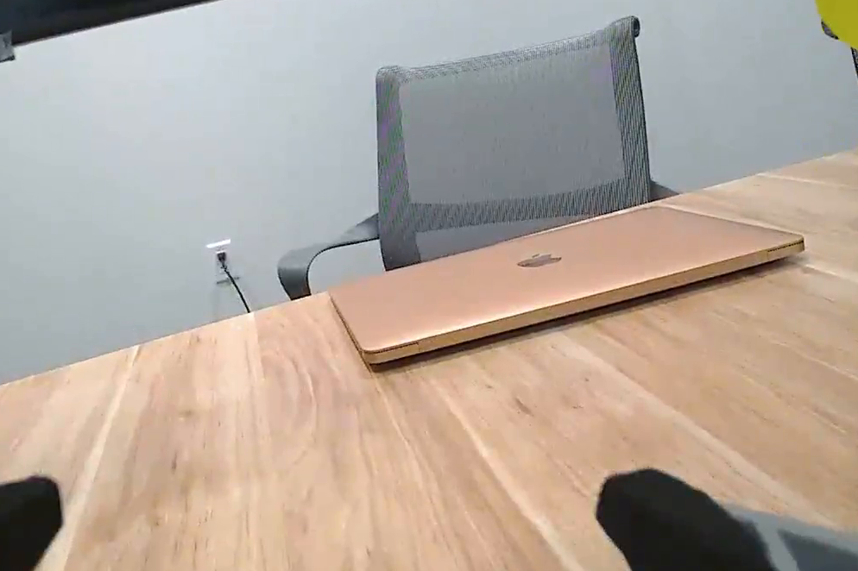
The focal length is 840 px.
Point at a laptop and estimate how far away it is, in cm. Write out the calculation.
Pixel: (621, 266)
Edge pixels: (348, 328), (748, 223)
Apparent size = √((748 − 348)² + (328 − 223)²) = 414 px
Real size ≈ 30.6 cm
Depth = focal length × real size ÷ apparent size = 840 × 30.6 ÷ 414 = 62.1 cm
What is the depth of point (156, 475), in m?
0.442
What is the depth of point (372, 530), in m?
0.340
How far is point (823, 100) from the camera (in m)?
2.692
